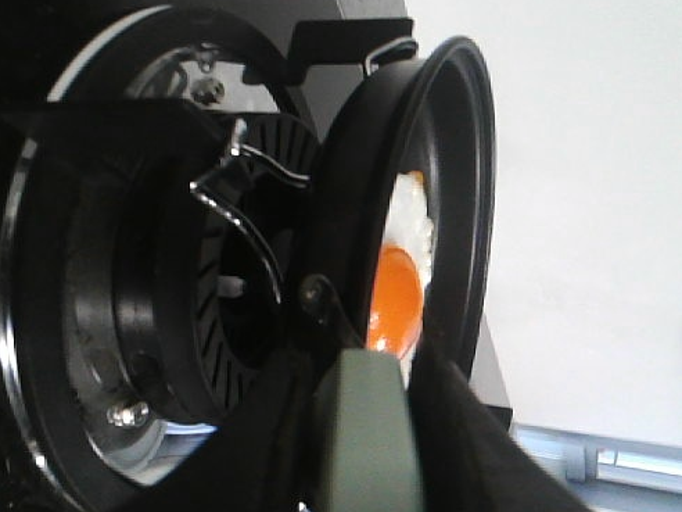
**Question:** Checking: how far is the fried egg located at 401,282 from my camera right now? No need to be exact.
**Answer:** 0.23 metres.

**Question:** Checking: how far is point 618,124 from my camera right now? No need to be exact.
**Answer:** 0.49 metres.

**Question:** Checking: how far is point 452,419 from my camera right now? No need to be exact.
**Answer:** 0.10 metres.

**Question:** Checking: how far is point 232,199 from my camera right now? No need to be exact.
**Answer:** 0.17 metres.

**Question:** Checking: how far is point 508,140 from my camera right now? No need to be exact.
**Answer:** 0.54 metres.

